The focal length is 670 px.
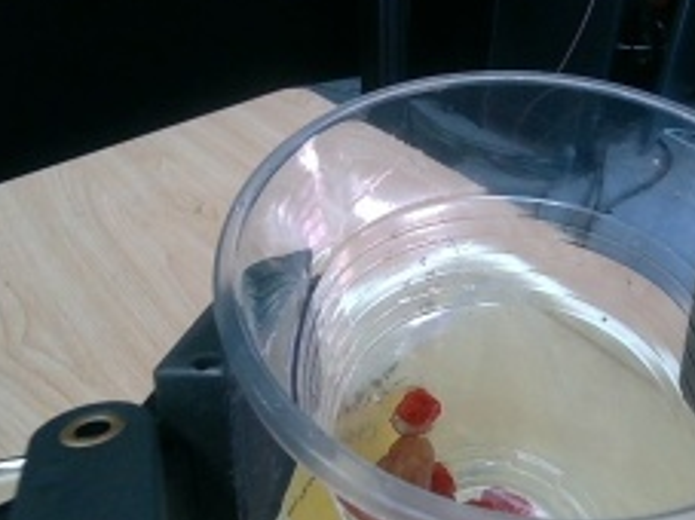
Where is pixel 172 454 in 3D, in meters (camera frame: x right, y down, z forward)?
(-0.019, 0.022, 0.077)

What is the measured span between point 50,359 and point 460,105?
38.7 cm

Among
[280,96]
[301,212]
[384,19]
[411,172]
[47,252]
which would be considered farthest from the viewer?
[384,19]

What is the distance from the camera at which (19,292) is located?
0.49 m

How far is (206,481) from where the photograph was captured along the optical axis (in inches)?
3.09

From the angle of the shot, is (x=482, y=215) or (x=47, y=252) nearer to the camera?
(x=482, y=215)

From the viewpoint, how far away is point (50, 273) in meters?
0.50

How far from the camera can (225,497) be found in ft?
0.26

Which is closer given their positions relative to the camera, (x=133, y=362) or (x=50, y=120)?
(x=133, y=362)

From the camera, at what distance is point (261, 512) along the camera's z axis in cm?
8.3

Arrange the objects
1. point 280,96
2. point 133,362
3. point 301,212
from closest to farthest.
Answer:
point 301,212 < point 133,362 < point 280,96

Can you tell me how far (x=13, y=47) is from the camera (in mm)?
1070

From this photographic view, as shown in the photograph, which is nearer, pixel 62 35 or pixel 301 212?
pixel 301 212

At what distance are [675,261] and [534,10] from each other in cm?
146.8

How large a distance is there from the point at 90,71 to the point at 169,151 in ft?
2.06

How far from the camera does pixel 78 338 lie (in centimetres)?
45.0

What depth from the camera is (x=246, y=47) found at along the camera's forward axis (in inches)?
52.91

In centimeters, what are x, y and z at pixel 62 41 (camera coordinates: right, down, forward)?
(-43.9, -34.3, 111.3)

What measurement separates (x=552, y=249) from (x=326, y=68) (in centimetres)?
144.3

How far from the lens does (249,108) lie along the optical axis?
698 millimetres

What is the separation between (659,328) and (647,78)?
1.78 m

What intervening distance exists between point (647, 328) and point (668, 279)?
0.01m

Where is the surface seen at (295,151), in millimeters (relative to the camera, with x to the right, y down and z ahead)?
(-7, -15, 95)
